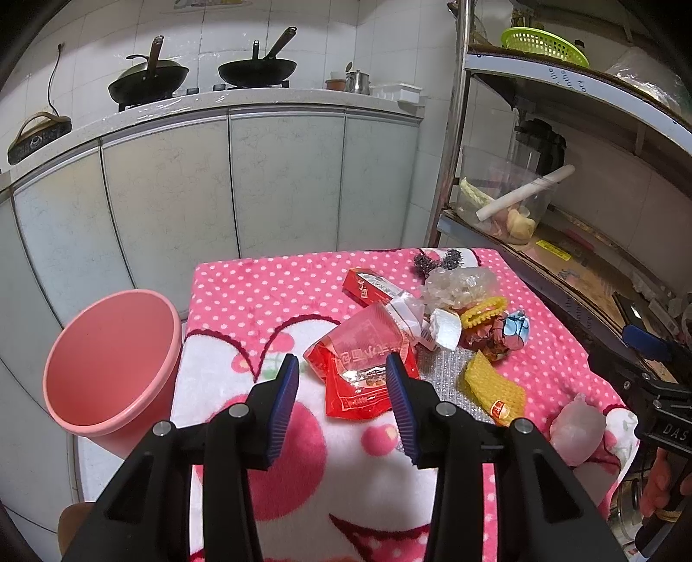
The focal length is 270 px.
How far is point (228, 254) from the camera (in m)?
0.839
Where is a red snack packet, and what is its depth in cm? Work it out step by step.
Position in the image: (349, 358)
Edge pixels: (335, 327), (388, 409)
Size in pixels = √((388 - 335)² + (409 - 327)²) = 98 px
Real size ≈ 8.2 cm
Depth = focal length · real size / size in pixels = 270 · 8.2 / 98 = 22.6 cm
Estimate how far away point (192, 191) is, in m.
0.654
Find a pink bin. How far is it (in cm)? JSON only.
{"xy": [128, 393], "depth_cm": 31.5}
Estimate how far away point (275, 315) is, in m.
0.293
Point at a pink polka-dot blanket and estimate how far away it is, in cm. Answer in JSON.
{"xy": [342, 496], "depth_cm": 14.9}
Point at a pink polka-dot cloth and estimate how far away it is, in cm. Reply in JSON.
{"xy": [241, 303], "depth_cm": 30.3}
